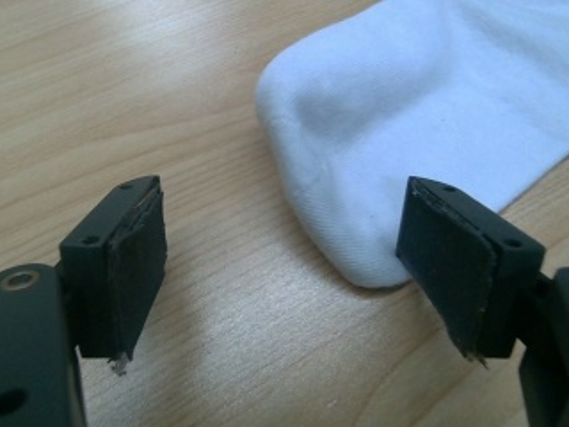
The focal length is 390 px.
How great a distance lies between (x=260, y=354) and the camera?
9.8cm

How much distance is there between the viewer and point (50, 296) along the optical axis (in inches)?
2.40

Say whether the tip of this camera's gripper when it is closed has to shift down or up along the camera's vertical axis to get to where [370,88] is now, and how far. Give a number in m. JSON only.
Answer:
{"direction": "up", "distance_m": 0.033}

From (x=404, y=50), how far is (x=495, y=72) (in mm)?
36

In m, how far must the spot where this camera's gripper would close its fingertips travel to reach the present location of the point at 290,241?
0.014

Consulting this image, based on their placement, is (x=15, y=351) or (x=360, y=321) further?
(x=360, y=321)

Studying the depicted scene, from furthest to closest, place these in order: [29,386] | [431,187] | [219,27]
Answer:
[219,27] > [431,187] > [29,386]

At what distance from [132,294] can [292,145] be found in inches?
2.22

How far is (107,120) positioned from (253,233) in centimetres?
6.9

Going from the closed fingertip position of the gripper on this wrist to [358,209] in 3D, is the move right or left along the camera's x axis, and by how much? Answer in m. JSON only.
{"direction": "right", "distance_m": 0.023}

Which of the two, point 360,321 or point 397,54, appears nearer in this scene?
point 360,321

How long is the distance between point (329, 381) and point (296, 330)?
0.58 inches

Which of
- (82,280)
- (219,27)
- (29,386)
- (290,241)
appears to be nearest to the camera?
(29,386)

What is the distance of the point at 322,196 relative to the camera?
10.5cm

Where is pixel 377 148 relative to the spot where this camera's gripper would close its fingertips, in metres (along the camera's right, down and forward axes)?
(0.032, -0.016, 0.014)

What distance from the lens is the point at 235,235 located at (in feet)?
0.371

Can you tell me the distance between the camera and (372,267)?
0.339ft

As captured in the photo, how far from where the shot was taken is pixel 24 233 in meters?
0.112

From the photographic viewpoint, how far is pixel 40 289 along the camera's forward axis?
2.46 inches

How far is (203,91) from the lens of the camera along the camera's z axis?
0.139 metres

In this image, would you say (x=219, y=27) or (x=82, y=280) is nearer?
(x=82, y=280)

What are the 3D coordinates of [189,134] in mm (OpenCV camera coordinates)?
(-33, -27, 130)

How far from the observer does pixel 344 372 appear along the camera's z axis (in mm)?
97

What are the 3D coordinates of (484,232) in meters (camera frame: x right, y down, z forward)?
(0.035, 0.003, 0.071)

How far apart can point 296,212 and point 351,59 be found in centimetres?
4.9

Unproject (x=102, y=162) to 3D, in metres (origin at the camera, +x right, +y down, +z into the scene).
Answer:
(-0.061, -0.017, 0.124)

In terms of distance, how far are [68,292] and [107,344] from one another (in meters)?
0.012
